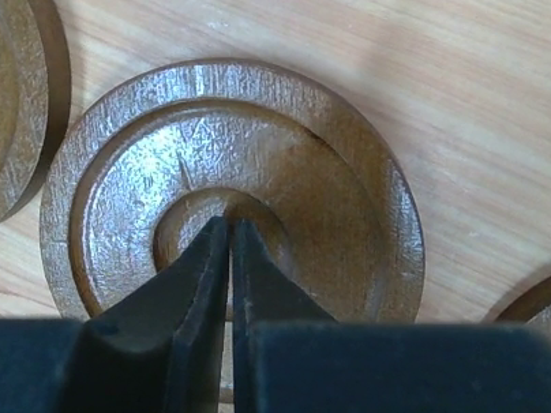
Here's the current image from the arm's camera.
Question: How far is the surface at 288,149 from me, looking through this camera?
Answer: 138 mm

Question: Length of the straight line joining the surface at 288,149 and the surface at 75,33?
Answer: 70 mm

Question: Estimate the camera's range to the surface at 520,296.
Answer: 150 mm

Question: At what distance from the camera does the surface at 75,33 appear?
Answer: 145 mm

Question: Camera-to-surface at 460,83 range?
Answer: 135 mm

Question: distance from the surface at 255,51 to the surface at 452,192?
Answer: 65 mm

Question: Determine whether the surface at 452,192 is located at a distance greater than 300 mm from the camera.
Answer: no

Question: At what distance from the camera does the surface at 255,51 appear?
Answer: 139 mm

